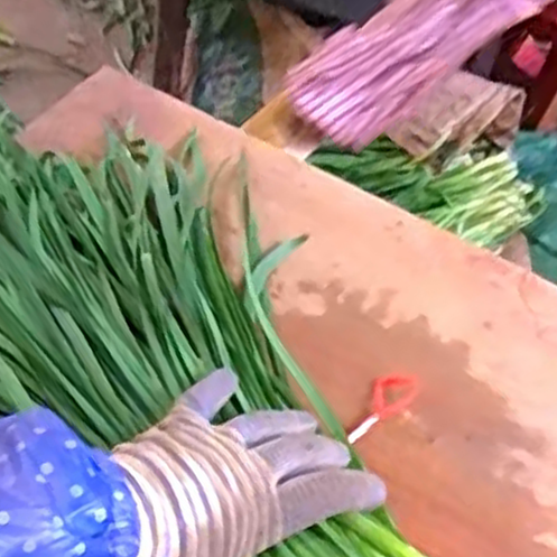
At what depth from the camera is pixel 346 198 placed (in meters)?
0.660

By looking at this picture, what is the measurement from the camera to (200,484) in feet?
1.225

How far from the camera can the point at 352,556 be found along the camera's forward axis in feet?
1.259

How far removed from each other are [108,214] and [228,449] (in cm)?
24.3

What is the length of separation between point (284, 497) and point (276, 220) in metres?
0.287

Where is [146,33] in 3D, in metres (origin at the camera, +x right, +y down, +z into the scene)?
(-0.213, -0.375, 1.378)

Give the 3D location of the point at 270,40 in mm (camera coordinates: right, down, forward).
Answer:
(-17, -307, 1194)

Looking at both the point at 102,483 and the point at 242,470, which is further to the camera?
the point at 242,470

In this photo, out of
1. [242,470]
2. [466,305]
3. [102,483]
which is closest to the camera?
[102,483]

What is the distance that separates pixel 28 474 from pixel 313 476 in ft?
0.479

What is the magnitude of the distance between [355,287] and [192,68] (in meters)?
0.778

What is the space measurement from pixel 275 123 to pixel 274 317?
0.401 metres

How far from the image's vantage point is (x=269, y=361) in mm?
537

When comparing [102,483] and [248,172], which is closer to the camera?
[102,483]

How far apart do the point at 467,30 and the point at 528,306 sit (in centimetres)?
34.9

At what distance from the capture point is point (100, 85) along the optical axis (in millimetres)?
700

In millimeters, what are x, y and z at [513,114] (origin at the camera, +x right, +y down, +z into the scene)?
(278, -188, 1113)

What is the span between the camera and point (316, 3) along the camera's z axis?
3.773 ft

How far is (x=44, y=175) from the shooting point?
60.0cm

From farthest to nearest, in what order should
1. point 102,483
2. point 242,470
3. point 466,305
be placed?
point 466,305, point 242,470, point 102,483

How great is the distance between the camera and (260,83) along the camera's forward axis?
1.217 metres

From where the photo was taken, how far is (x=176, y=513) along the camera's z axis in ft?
1.186
